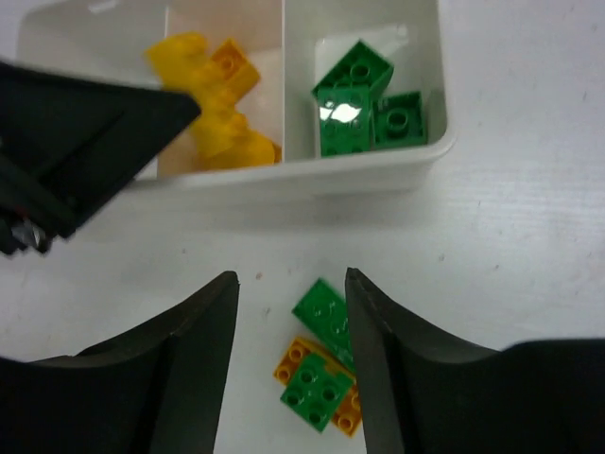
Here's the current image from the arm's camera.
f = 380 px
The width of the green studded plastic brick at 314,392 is 3 centimeters.
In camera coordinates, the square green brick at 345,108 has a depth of 23 centimeters.
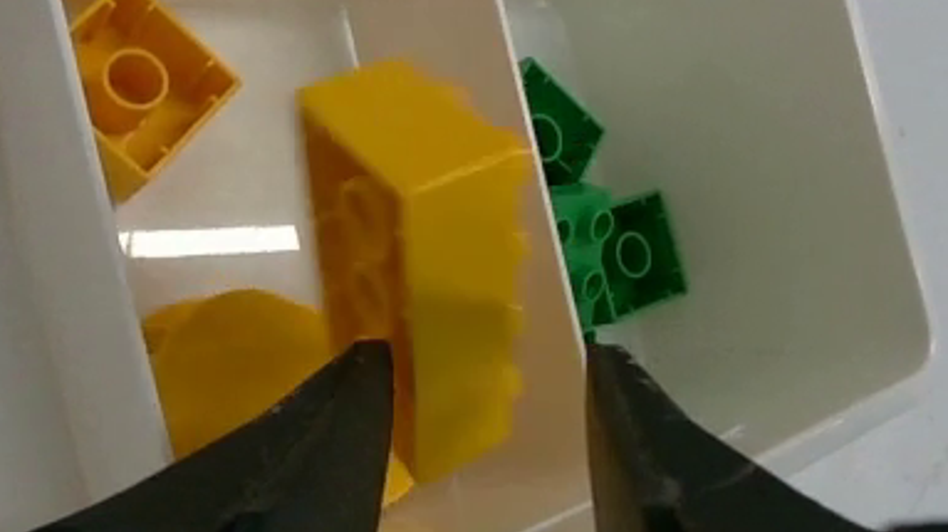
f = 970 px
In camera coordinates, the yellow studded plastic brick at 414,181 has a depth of 14 centimeters.
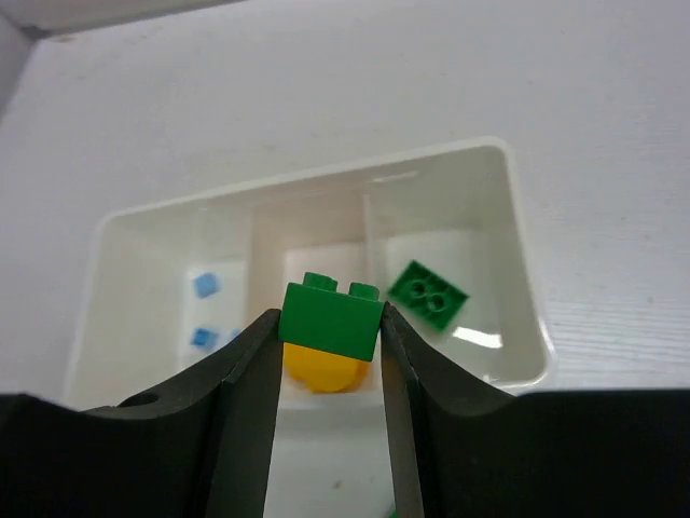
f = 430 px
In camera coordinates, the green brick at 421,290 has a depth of 30 centimeters.
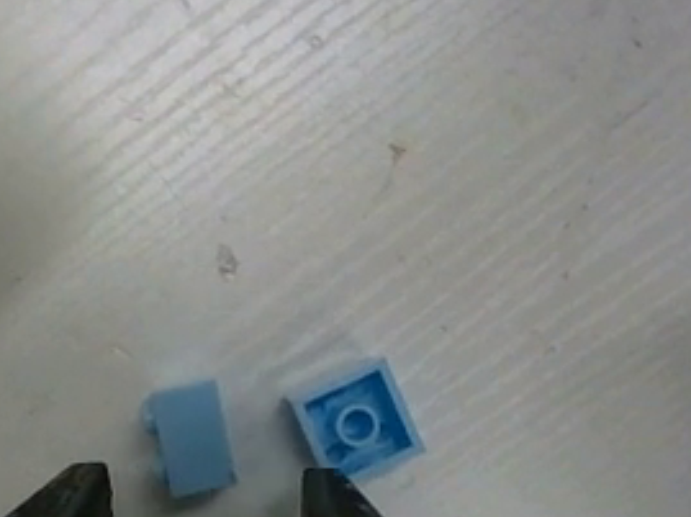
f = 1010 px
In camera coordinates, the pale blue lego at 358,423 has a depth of 16 centimeters.
